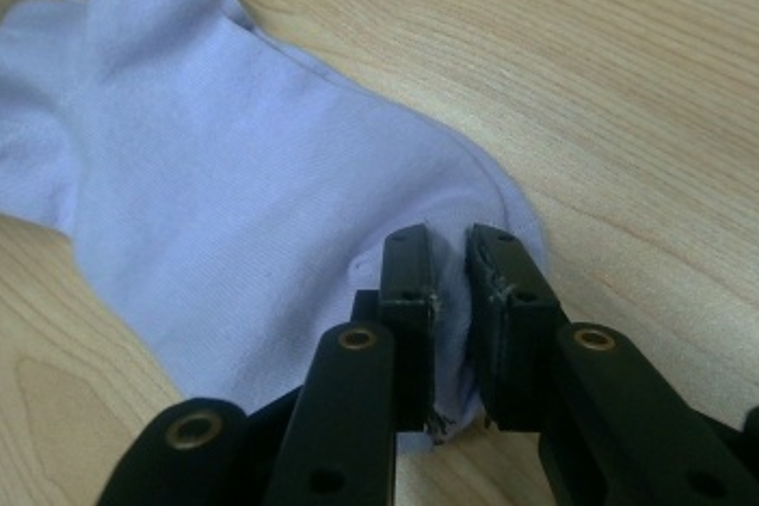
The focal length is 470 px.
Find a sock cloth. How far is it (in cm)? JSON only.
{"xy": [158, 132], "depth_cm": 12.9}
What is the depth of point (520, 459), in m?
0.102
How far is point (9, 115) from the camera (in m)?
0.143
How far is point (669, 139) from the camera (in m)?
0.116
